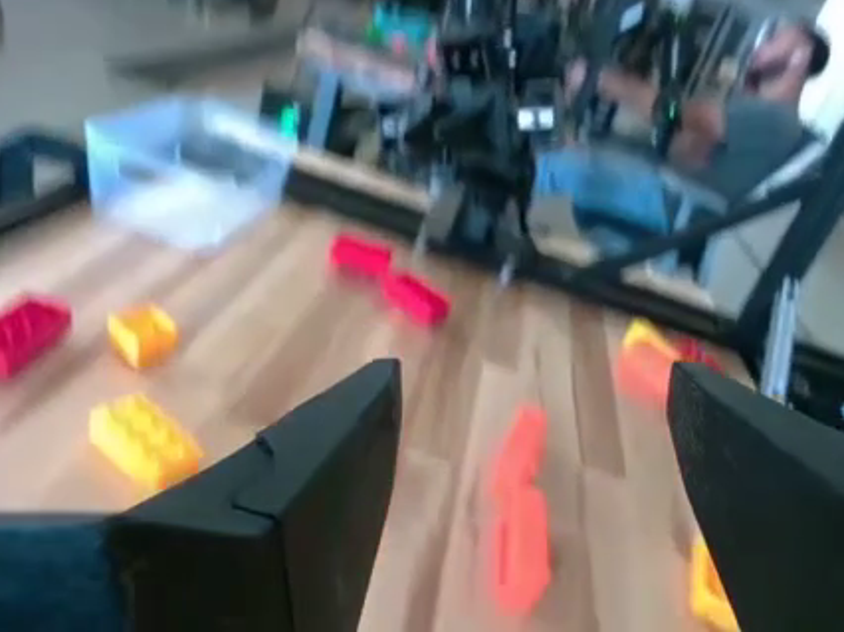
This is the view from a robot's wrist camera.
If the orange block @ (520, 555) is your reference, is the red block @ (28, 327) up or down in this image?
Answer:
Up.
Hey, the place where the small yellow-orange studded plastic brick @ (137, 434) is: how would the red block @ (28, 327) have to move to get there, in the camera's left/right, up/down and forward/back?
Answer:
0.097 m right; 0.059 m down; 0.045 m back.
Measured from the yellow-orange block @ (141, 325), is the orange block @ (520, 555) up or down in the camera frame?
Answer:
Down.
